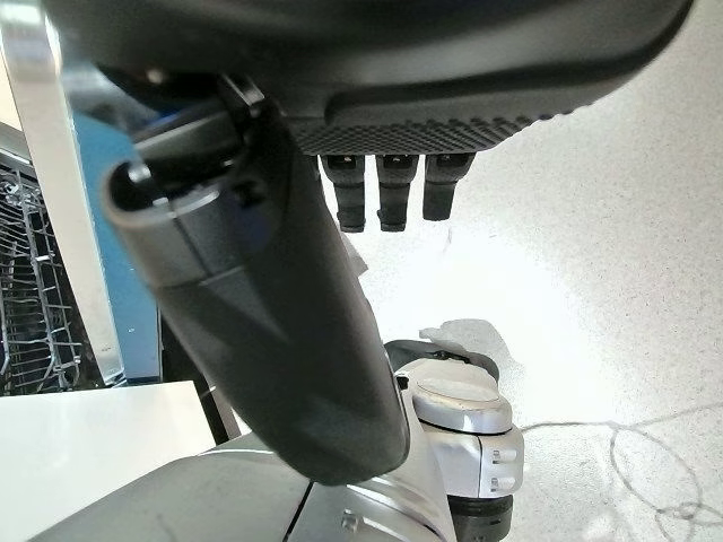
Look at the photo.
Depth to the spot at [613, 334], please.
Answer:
approx. 59.3 centimetres
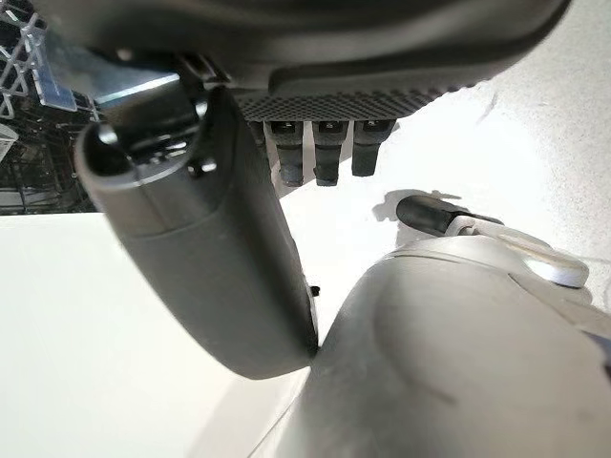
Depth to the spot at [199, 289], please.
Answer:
approx. 6.3 centimetres
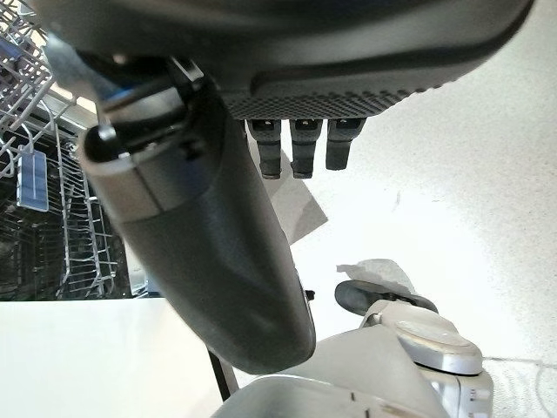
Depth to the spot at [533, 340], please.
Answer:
approx. 51.2 centimetres
